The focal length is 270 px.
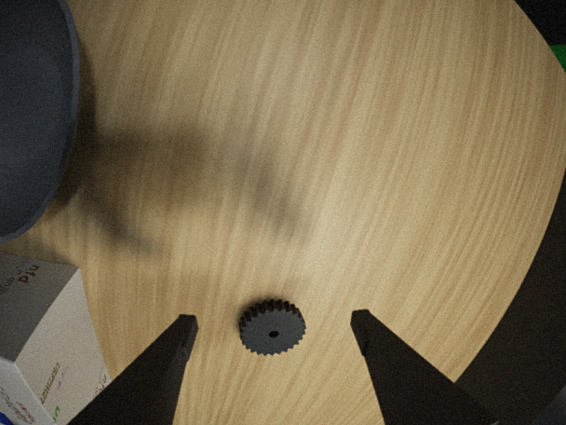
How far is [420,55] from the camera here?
0.451 feet

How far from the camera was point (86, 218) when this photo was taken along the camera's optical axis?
0.129 m

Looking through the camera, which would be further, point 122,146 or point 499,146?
point 499,146

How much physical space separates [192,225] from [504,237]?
0.280m

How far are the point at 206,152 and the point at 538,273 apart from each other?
1.291 ft

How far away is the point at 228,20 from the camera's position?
112 mm

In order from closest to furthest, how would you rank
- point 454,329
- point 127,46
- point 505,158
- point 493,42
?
point 127,46 → point 493,42 → point 505,158 → point 454,329

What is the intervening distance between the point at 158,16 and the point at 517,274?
41.6cm

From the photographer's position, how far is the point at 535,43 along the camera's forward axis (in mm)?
150

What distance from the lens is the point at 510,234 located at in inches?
8.44

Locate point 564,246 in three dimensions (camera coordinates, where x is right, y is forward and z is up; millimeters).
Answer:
(343, 206, -40)

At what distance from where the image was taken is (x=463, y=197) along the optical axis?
181 millimetres

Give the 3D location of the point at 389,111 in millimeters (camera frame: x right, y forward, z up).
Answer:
(63, 146, 59)

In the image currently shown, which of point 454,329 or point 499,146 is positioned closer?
point 499,146

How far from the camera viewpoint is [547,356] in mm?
187

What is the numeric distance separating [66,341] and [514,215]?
0.374 metres

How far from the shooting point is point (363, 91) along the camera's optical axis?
0.457 feet
